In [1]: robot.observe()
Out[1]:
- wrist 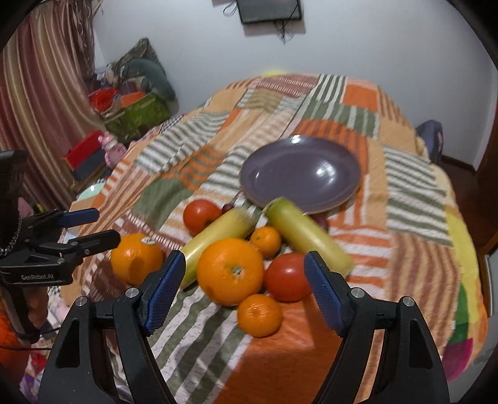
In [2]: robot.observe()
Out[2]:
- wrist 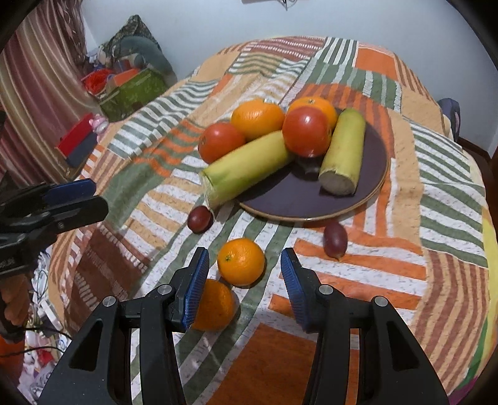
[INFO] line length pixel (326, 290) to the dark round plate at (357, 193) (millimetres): 103
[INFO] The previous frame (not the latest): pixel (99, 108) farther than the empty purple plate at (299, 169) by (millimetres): 831
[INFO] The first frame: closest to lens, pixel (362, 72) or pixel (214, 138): pixel (214, 138)
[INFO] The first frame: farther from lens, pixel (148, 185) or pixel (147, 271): pixel (148, 185)
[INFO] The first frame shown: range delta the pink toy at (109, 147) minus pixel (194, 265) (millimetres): 592
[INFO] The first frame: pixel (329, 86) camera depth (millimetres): 494
